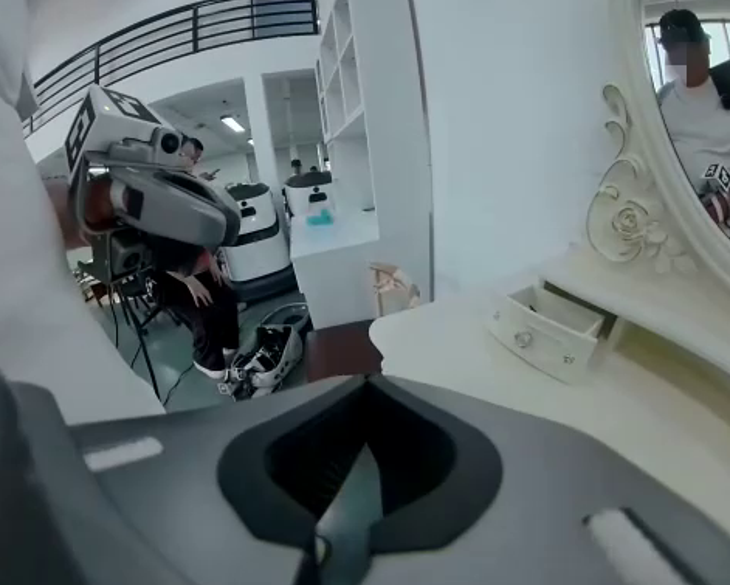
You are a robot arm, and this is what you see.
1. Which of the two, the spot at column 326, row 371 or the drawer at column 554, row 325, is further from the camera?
the spot at column 326, row 371
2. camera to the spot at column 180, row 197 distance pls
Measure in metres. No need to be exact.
0.12 metres
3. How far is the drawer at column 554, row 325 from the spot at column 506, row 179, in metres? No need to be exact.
0.49 metres
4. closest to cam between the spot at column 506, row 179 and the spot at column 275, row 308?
the spot at column 506, row 179
